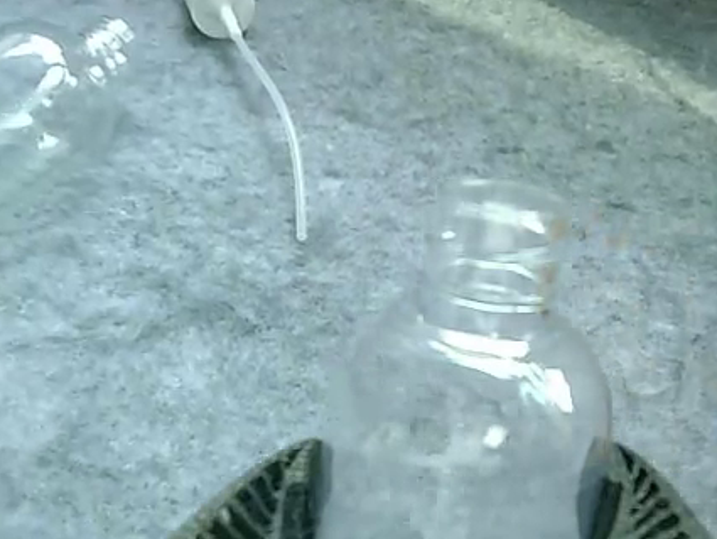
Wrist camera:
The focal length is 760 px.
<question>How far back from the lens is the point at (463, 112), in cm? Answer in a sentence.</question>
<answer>In camera coordinates, the point at (463, 112) has a depth of 26.8 cm.</answer>
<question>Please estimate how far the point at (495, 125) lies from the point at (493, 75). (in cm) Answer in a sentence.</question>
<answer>Between the point at (495, 125) and the point at (493, 75), the distance is 2.8 cm.</answer>
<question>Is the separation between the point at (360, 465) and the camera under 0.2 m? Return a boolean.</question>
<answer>True</answer>
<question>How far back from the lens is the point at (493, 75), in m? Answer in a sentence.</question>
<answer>The point at (493, 75) has a depth from the camera of 0.282 m.</answer>
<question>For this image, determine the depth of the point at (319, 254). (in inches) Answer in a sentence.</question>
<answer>The point at (319, 254) lies at roughly 8.9 in from the camera.</answer>
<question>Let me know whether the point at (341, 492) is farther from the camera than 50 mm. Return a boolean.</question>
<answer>True</answer>
